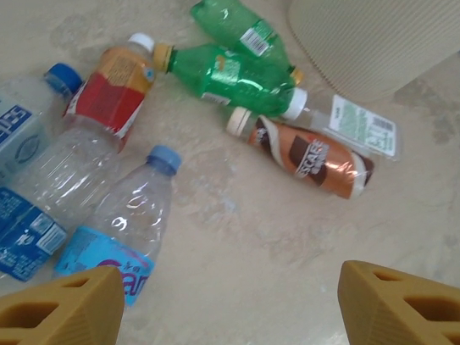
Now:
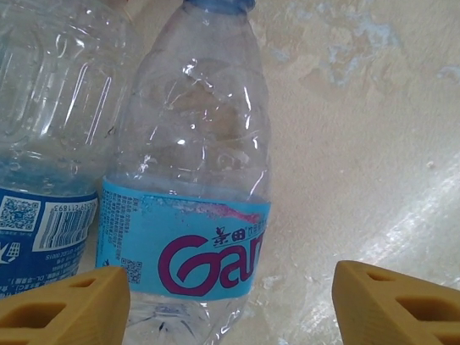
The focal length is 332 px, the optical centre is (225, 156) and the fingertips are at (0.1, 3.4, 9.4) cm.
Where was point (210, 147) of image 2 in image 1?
[136, 226]
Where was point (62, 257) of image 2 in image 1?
[42, 256]
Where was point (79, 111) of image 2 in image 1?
[86, 191]
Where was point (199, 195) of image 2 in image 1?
[124, 244]
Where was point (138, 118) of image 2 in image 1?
[109, 202]
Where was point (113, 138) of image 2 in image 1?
[92, 208]
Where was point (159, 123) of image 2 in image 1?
[117, 208]
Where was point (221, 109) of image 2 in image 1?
[147, 212]
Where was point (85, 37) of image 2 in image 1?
[104, 163]
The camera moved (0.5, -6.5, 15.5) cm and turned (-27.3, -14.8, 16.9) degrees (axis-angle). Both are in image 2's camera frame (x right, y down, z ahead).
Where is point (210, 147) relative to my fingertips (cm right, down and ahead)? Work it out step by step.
Same point in image 1: (136, 226)
Lens distortion: small
With the camera's turn undone = (136, 226) rotated by (27.3, 14.8, -16.9) degrees = (224, 76)
Parallax in y = 76 - 147 = -71 px
Pixels from centre = 76 - 156 = -80 px
Depth = (focal length × move down - pixels from centre × move ahead) / parallax = (332 × (-6.5) - (-80) × 15.5) / (-71) = (-2158 - (-1240)) / (-71) = -918 / (-71) = 12.9 cm
Right of the camera = (x - centre x) × depth / focal length = (210 - 225) × 12.9 / 332 = -0.6 cm
Down from the camera = (y - centre y) × depth / focal length = (147 - 156) × 12.9 / 332 = -0.3 cm
Offset = (right, down, depth) - fingertips = (-0.6, -0.3, 12.9) - (0.1, 3.4, 9.4) = (-0.7, -3.7, 3.5) cm
Is that point where the fingertips would close? no
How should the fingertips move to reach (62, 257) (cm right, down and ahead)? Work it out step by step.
Same point in image 1: (42, 256)
Lens distortion: small
With the camera's turn undone = (42, 256) rotated by (27.3, 14.8, -16.9) degrees = (157, 125)
Parallax in y = 125 - 257 = -132 px
Pixels from centre = 125 - 156 = -31 px
Depth = (focal length × move down - pixels from centre × move ahead) / parallax = (332 × (-6.5) - (-31) × 15.5) / (-132) = (-2158 - (-480.5)) / (-132) = -1677.5 / (-132) = 12.7 cm
Right of the camera = (x - centre x) × depth / focal length = (62 - 225) × 12.7 / 332 = -6.2 cm
Down from the camera = (y - centre y) × depth / focal length = (257 - 156) × 12.7 / 332 = 3.9 cm
Offset = (right, down, depth) - fingertips = (-6.2, 3.9, 12.7) - (0.1, 3.4, 9.4) = (-6.3, 0.5, 3.3) cm
Is that point where the fingertips would close? no
